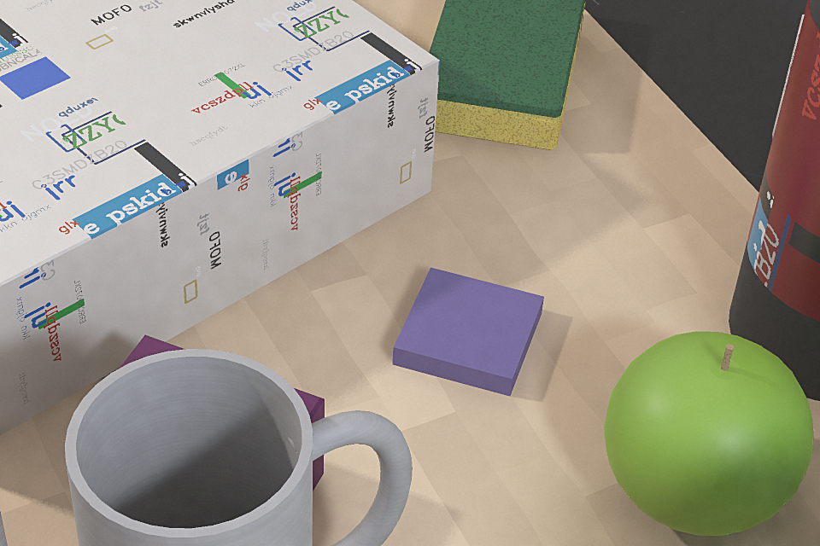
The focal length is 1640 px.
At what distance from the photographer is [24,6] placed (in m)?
0.663

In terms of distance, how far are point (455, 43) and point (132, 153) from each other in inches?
7.49

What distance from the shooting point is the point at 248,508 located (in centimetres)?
52.3

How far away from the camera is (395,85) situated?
25.18 inches

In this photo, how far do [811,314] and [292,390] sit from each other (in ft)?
0.722

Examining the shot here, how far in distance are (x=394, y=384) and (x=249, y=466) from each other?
0.121 m

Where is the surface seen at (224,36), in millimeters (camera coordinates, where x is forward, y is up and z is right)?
(655, 94, -74)

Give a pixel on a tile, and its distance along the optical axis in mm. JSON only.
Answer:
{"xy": [468, 331], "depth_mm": 627}

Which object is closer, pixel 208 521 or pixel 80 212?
pixel 208 521

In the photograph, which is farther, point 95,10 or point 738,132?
point 738,132

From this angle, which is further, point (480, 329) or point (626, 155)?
point (626, 155)

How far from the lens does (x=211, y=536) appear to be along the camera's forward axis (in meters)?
0.432

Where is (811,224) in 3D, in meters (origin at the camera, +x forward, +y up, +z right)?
(0.574, 0.017, 0.140)

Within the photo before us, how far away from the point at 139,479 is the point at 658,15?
40.8cm

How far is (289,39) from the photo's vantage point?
0.655m

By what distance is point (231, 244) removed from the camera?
62.4 cm

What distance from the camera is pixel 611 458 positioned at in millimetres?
560

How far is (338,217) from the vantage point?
2.173 feet
